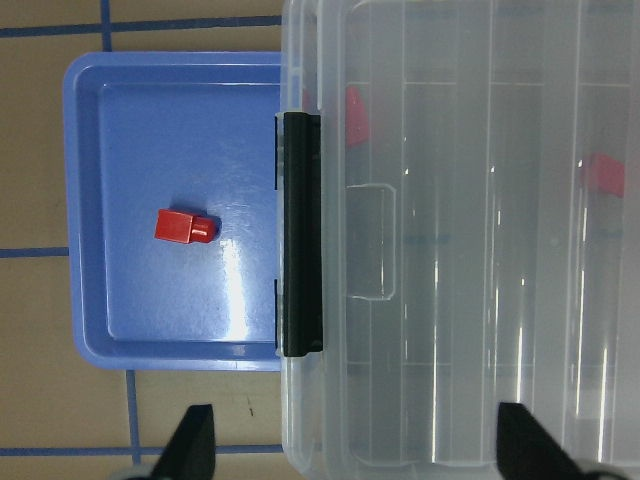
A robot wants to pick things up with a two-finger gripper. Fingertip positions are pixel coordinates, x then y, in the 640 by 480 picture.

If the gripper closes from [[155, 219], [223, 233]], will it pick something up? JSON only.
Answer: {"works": true}

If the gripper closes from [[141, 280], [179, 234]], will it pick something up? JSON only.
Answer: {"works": false, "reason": "finger_hits_object"}

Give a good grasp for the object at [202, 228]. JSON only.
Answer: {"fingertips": [[186, 250], [192, 202]]}

